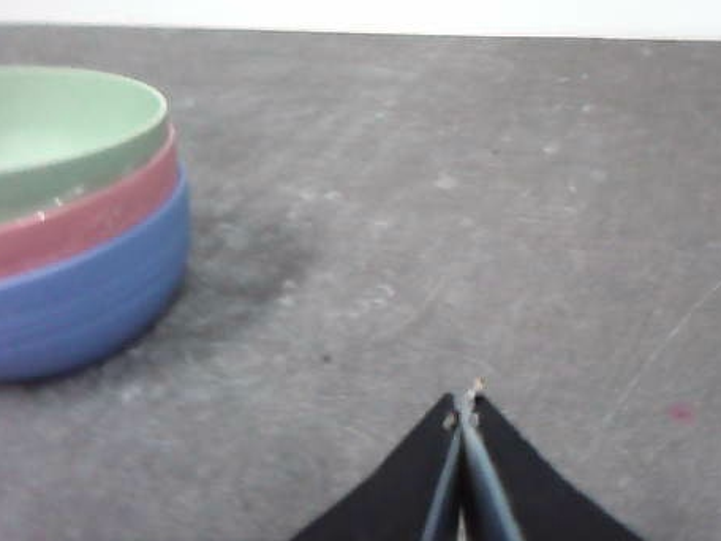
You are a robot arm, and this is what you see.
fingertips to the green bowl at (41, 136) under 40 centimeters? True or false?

true

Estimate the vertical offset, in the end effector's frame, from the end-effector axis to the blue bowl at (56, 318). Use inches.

Go 1.9 inches down.

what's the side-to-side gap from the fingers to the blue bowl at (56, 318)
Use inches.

Around 6.3 inches left.

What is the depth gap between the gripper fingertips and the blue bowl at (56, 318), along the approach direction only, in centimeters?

Still 14.3 centimeters.

